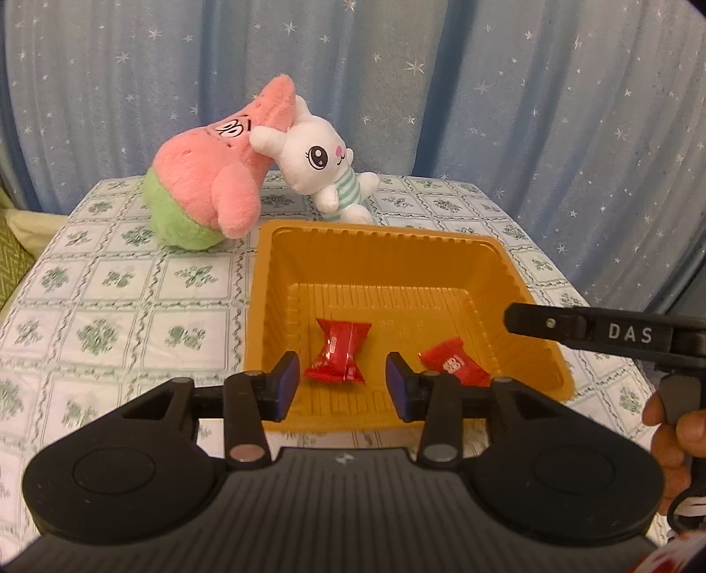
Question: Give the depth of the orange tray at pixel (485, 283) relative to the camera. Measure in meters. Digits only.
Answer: 0.355

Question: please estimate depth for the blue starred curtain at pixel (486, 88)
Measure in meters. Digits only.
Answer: 0.554

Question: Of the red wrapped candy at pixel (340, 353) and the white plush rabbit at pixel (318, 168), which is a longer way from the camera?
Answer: white plush rabbit

